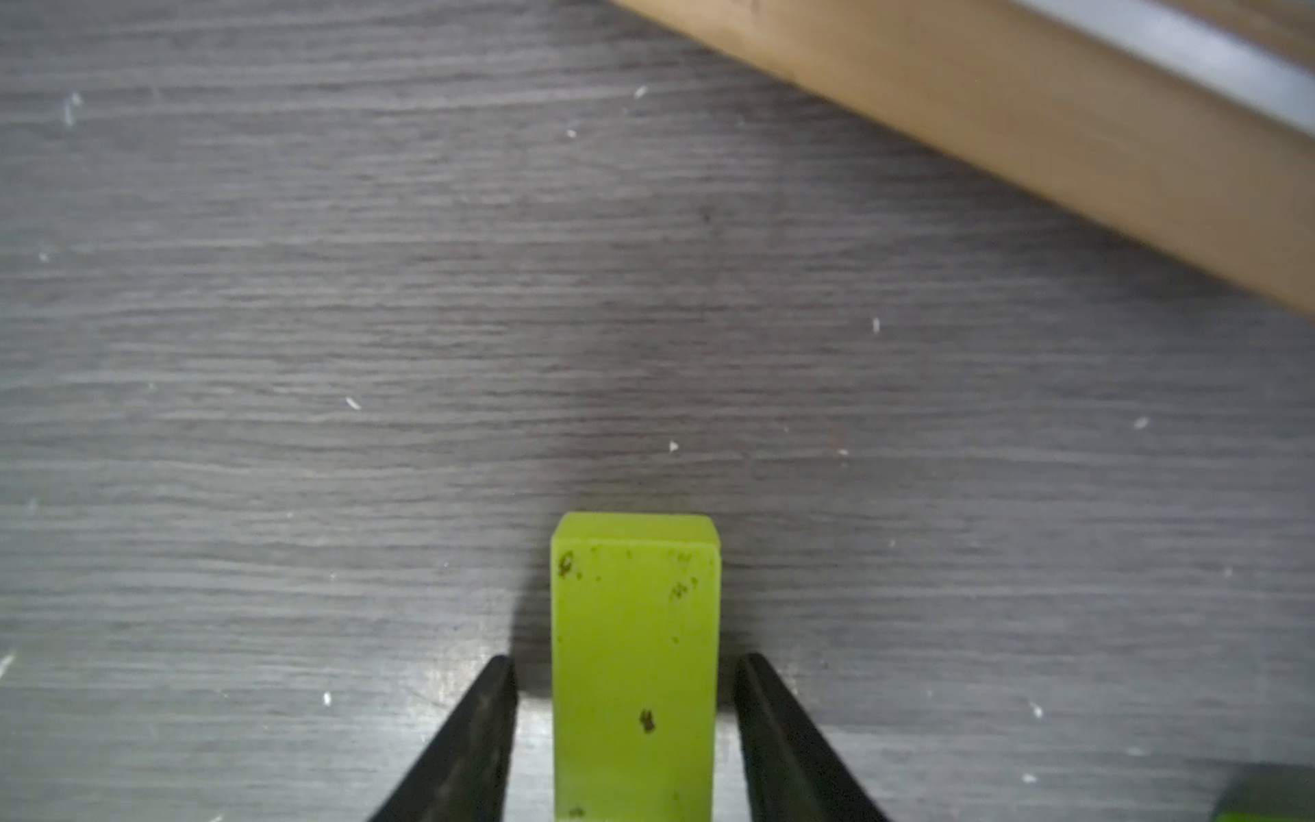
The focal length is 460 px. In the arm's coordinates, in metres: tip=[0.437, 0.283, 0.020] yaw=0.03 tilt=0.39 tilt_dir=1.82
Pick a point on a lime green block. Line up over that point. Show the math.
Lime green block: pixel (637, 566)
Where the gripper would land: (638, 676)
Offset right in the picture ≈ 0.001 m
Offset up in the picture ≈ 0.029 m
Picture right, in the arm's axes = (cos(yaw), sin(yaw)) = (cos(0.03), sin(0.03)) = (1.000, 0.030)
Picture up, in the arm's axes = (-sin(yaw), cos(yaw)) = (-0.030, 1.000)
Move = offset right × picture right + offset up × picture up = 0.001 × (1.000, 0.030) + 0.029 × (-0.030, 1.000) = (0.000, 0.029) m
Target = tip + move = (0.437, 0.283) + (0.000, 0.029) = (0.437, 0.312) m
Length of the move = √(0.000² + 0.029²) = 0.029 m
Lined up before the move (within 0.02 m)? 0.029 ≥ 0.02, so no
